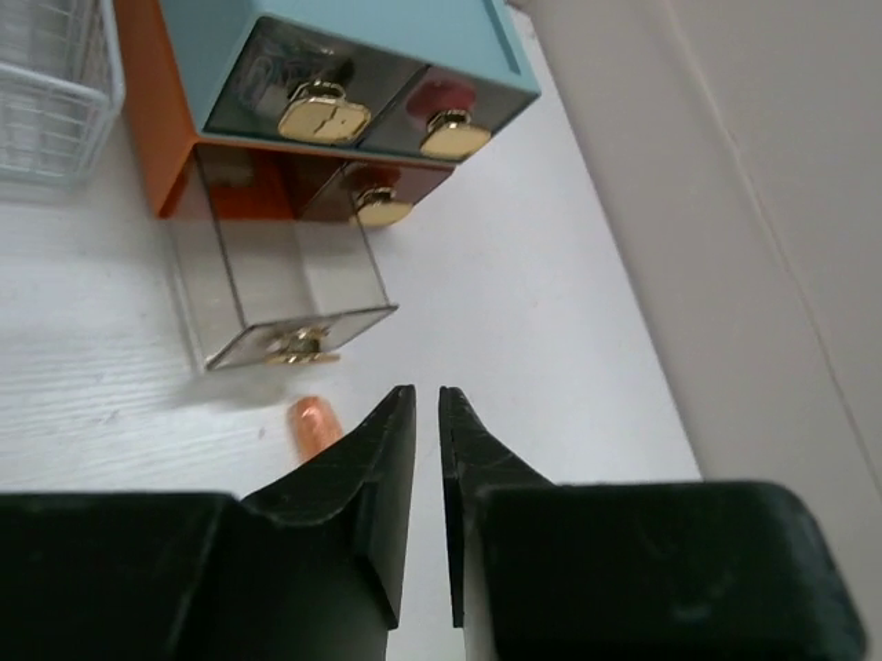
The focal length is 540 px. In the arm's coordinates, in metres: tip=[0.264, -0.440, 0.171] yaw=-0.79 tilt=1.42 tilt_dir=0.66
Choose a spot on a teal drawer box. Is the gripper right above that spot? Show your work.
Teal drawer box: pixel (396, 79)
Going straight down, the gripper lands at: (230, 493)
Gap right in the picture ~ -0.001 m
Gap up in the picture ~ 0.156 m
Picture right, in the arm's axes = (cos(yaw), sin(yaw)) = (cos(-0.79), sin(-0.79)) = (0.704, -0.710)
Picture up, in the arm's axes = (-sin(yaw), cos(yaw)) = (0.710, 0.704)
Move = gap right * picture right + gap up * picture up = -0.001 * (0.704, -0.710) + 0.156 * (0.710, 0.704) = (0.110, 0.111) m
Target = tip + move = (0.264, -0.440) + (0.110, 0.111) = (0.374, -0.329) m
Length of the move = sqrt(0.110**2 + 0.111**2) = 0.156 m
Lined up (within 0.02 m)? 0.156 >= 0.02, so no
